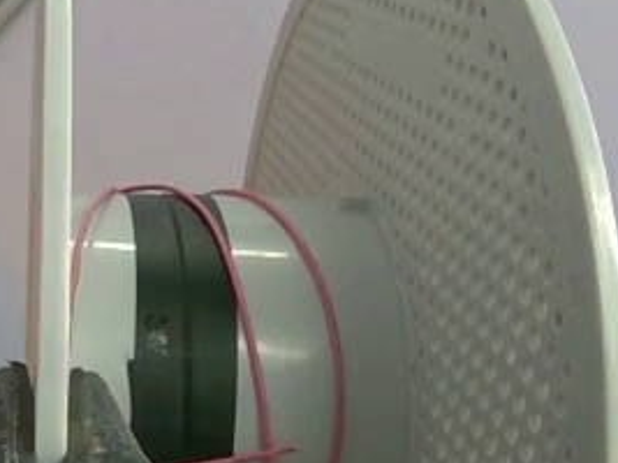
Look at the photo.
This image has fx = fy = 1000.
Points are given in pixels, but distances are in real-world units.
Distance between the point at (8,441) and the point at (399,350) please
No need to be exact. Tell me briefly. Estimated: 9cm.
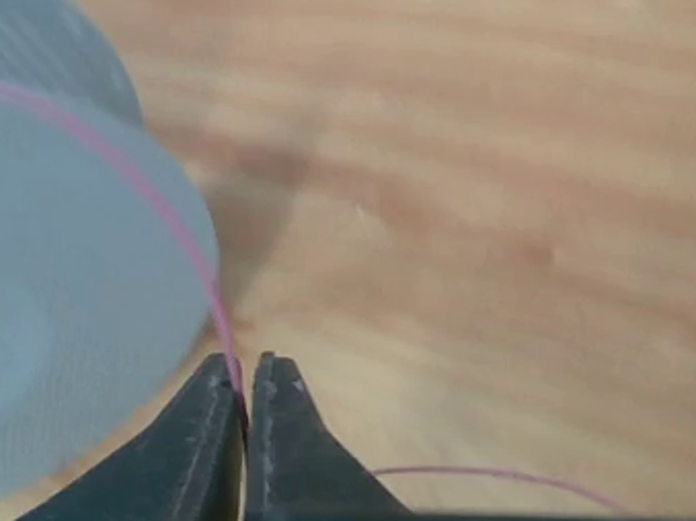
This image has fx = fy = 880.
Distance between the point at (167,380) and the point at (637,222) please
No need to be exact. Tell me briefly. Estimated: 17cm.
